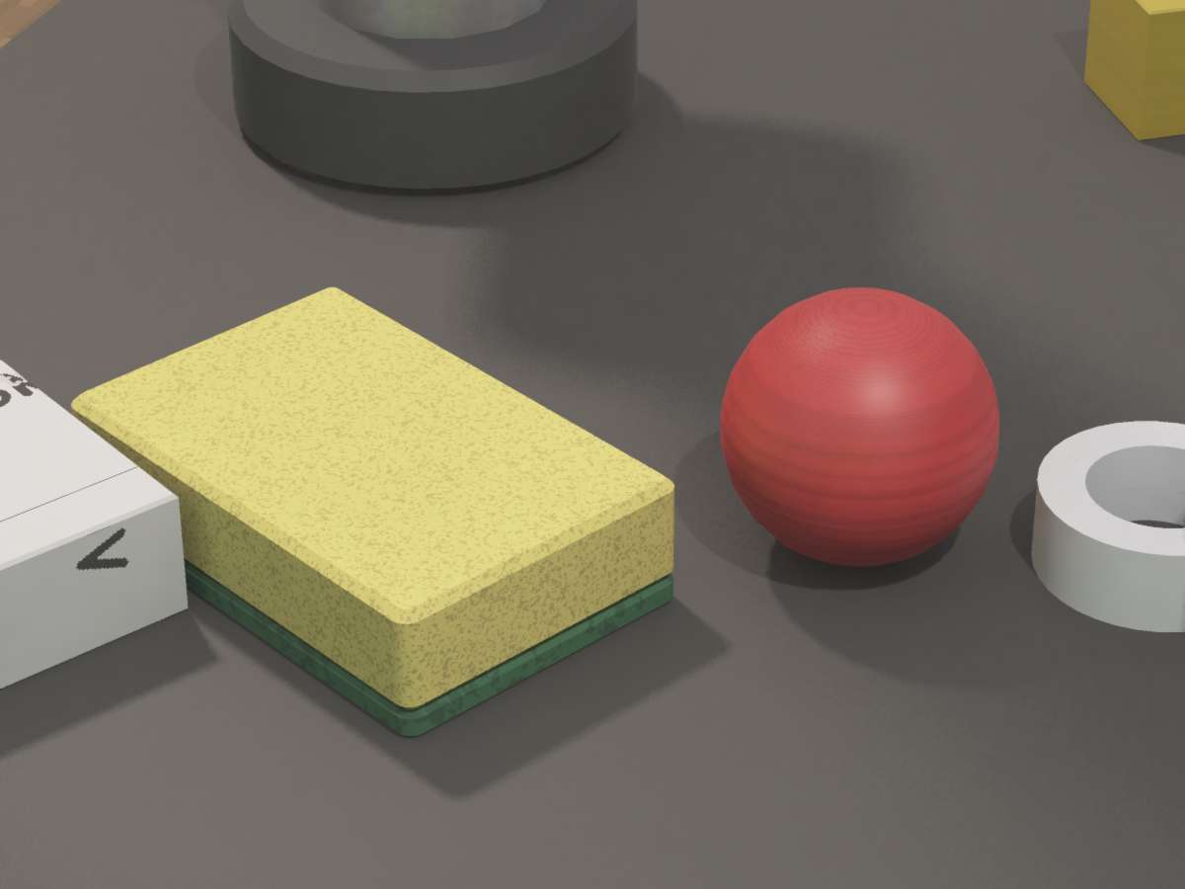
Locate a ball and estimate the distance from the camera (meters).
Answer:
[860, 427], 0.657 meters

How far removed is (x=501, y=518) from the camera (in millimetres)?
657

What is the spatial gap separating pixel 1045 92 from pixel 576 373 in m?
0.19

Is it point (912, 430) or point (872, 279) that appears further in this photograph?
point (872, 279)

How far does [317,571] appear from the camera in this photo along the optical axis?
0.65 metres

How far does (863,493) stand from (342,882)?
0.441ft

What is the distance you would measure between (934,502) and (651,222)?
18.1cm

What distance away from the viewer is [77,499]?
2.182 feet

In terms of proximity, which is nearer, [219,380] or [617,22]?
[219,380]

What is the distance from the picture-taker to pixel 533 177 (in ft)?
2.76

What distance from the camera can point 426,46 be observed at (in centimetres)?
83.1

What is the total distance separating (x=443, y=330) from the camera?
0.78 meters

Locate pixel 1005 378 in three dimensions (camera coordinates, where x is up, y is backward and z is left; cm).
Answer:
(1.5, -76.0, -9.6)

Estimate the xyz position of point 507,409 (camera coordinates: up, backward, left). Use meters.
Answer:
(0.007, -0.692, 0.018)

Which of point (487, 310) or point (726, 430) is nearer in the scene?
point (726, 430)

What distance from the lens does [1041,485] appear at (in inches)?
27.01

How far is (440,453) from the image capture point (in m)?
0.68

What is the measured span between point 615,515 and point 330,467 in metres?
0.06
